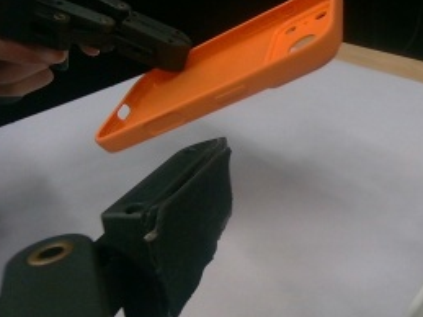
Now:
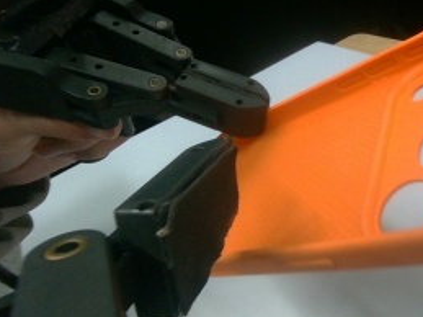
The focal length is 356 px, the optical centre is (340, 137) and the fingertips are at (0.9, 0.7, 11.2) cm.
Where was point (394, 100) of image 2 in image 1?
[276, 36]
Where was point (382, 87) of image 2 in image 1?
[270, 31]
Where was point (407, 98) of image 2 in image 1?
[283, 34]
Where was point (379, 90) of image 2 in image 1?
[268, 33]
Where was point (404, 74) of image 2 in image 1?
[282, 24]
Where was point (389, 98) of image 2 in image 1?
[273, 36]
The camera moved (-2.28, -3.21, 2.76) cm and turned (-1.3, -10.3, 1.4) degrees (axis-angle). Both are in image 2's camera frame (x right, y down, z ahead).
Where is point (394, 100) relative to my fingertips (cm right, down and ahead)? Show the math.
Same point in image 1: (276, 36)
Lens distortion: small
Without the rotation = (276, 36) rotated by (1.3, 10.3, -1.4) degrees = (338, 30)
Shift in y = 30 - 100 = -70 px
Pixels from centre = 30 - 137 = -107 px
Depth = (focal length * move down - pixels from centre * move ahead) / shift = (356 * (-3.21) - (-107) * 2.76) / (-70) = (-1142.76 - (-295.32)) / (-70) = -847.44 / (-70) = 12.1 cm
Right of the camera = (x - centre x) * depth / focal length = (394 - 340) * 12.1 / 356 = 1.8 cm
Down from the camera = (y - centre y) * depth / focal length = (100 - 137) * 12.1 / 356 = -1.3 cm
From the fingertips = (right, down, depth) - fingertips = (1.8, -1.3, 12.1) - (0.9, 0.7, 11.2) = (0.9, -2.0, 0.9) cm
Between the fingers? maybe
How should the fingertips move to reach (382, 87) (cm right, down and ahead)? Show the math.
Same point in image 1: (270, 31)
Lens distortion: small
Without the rotation = (270, 31) rotated by (1.3, 10.3, -1.4) degrees = (332, 25)
Shift in y = 25 - 87 = -62 px
Pixels from centre = 25 - 137 = -112 px
Depth = (focal length * move down - pixels from centre * move ahead) / shift = (356 * (-3.21) - (-112) * 2.76) / (-62) = (-1142.76 - (-309.12)) / (-62) = -833.64 / (-62) = 13.4 cm
Right of the camera = (x - centre x) * depth / focal length = (382 - 340) * 13.4 / 356 = 1.6 cm
Down from the camera = (y - centre y) * depth / focal length = (87 - 137) * 13.4 / 356 = -1.9 cm
From the fingertips = (right, down, depth) - fingertips = (1.6, -1.9, 13.4) - (0.9, 0.7, 11.2) = (0.7, -2.6, 2.2) cm
Between the fingers? no
